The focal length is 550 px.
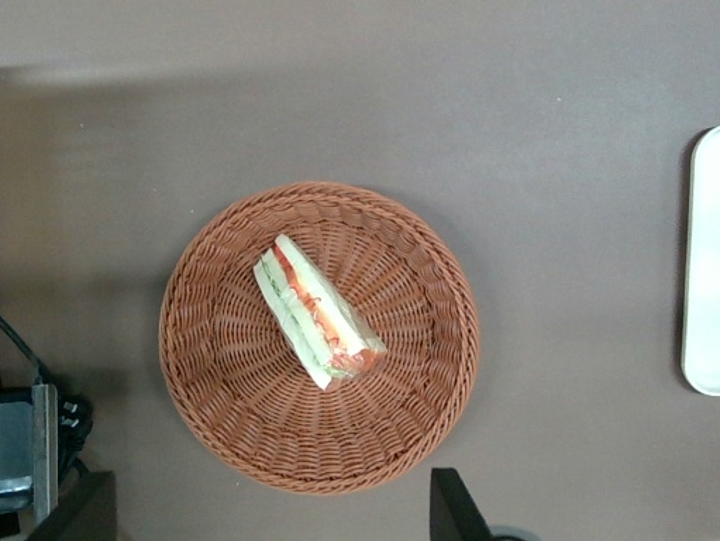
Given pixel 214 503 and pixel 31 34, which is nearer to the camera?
pixel 31 34

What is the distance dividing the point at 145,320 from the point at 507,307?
365 mm

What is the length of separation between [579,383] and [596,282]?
10.4 cm

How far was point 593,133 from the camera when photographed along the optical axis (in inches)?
20.48

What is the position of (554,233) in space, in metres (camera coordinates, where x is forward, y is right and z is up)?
(0.535, 0.189, 0.037)

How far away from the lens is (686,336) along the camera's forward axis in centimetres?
54.4

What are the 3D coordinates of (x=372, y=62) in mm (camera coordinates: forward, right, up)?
(513, 12, 197)

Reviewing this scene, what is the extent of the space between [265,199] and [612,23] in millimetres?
361

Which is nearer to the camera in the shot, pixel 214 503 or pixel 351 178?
pixel 351 178

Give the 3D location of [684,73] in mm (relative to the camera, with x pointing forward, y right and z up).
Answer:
(511, 305, 185)

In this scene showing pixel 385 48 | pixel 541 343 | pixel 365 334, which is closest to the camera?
pixel 365 334

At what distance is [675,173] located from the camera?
525 millimetres

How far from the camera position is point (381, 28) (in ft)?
1.667

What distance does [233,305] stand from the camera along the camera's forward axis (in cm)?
53.5

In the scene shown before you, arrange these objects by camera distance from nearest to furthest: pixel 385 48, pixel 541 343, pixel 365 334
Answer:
pixel 365 334 < pixel 385 48 < pixel 541 343

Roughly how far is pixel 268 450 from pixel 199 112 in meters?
0.336

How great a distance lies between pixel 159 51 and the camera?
51.4cm

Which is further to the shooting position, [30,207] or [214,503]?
[214,503]

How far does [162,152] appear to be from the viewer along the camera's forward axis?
0.528 meters

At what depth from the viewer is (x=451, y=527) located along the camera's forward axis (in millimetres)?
122

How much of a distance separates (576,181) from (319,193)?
0.824 ft

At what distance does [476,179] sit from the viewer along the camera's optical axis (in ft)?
1.732

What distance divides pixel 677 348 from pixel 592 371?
86 mm
